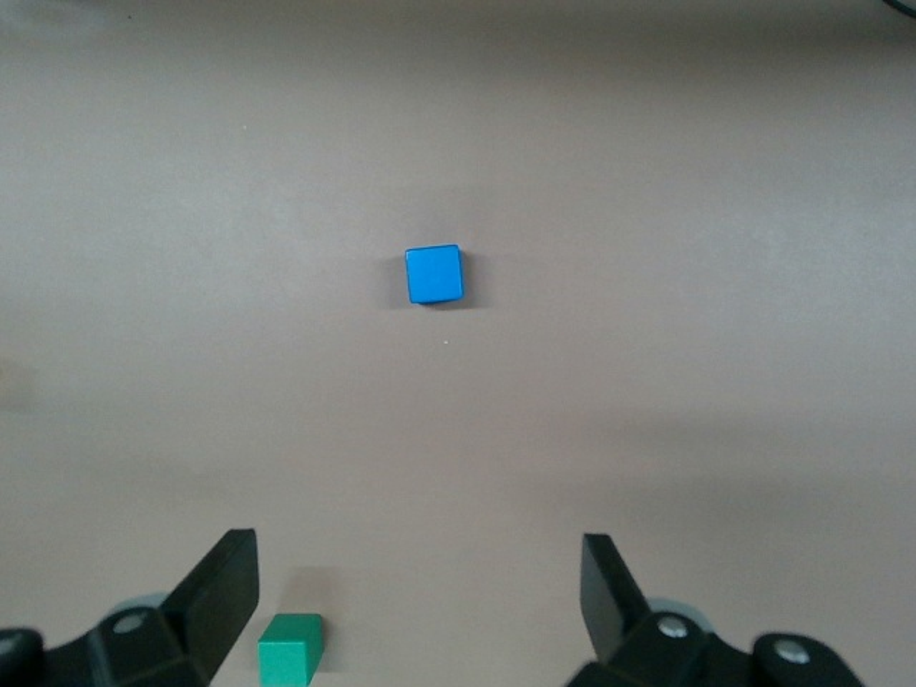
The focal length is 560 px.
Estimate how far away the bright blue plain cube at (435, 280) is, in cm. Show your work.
Physical size: about 5.2 cm
Edges: (432, 246), (437, 303)
Apparent size = sqrt((437 - 432)^2 + (303 - 246)^2) = 57 px
Distance from the camera = focal length * physical size / apparent size = 560 * 5.2 / 57 = 51.1 cm
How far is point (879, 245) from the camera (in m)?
0.542
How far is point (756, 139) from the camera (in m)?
0.537
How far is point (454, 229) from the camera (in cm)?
55.2
